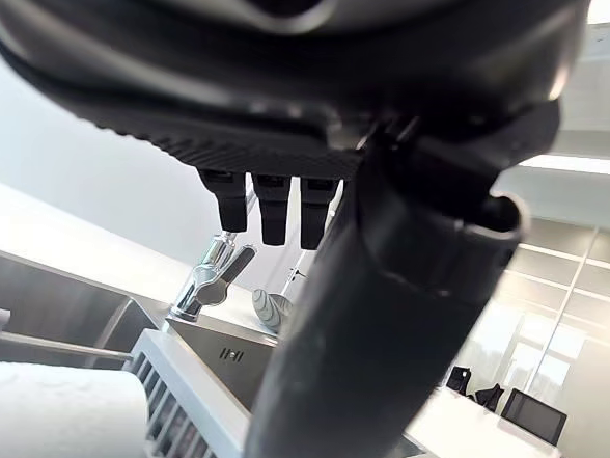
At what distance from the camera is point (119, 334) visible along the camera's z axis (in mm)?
455

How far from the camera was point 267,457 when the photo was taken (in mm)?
75

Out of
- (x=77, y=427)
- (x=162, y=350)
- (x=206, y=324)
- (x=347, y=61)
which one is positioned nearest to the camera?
(x=347, y=61)

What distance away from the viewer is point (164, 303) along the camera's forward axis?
522 mm

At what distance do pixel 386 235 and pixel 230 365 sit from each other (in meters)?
0.56

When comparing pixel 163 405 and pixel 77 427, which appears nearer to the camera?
pixel 77 427

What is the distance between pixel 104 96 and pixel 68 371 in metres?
0.26

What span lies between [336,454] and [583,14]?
3.36 inches

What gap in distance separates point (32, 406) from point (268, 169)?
0.730ft

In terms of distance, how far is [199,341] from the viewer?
1.621ft

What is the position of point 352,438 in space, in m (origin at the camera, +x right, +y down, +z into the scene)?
(0.010, 0.043, 0.062)

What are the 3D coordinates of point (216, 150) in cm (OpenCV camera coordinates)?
(-1.9, -1.7, 6.9)

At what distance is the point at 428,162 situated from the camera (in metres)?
0.05

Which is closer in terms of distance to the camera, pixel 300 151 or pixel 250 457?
pixel 300 151

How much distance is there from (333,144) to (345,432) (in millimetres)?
57

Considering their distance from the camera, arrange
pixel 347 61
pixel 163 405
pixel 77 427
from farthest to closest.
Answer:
pixel 163 405 > pixel 77 427 > pixel 347 61

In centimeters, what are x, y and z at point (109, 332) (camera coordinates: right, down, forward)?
(-27.2, 14.6, 44.9)

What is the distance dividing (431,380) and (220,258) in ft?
1.63

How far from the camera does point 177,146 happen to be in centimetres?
7.0

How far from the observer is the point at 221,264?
51.5 cm

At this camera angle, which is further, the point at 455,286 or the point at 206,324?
the point at 206,324

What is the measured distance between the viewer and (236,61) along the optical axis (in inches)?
1.82

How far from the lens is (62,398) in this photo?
207mm
